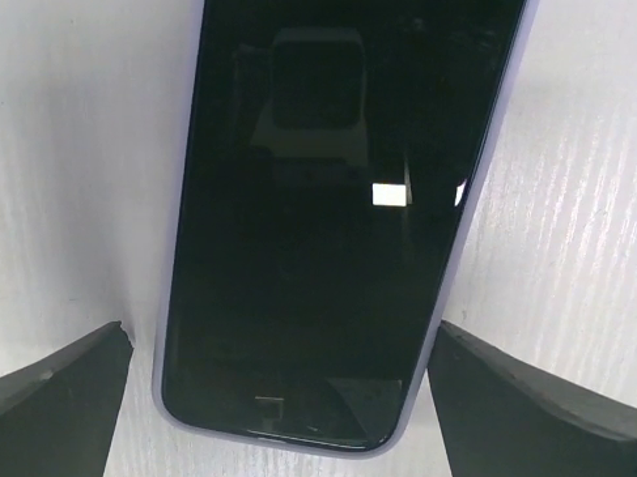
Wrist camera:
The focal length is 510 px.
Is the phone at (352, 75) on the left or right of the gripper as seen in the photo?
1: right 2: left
1
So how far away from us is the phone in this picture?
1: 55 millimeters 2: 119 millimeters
2
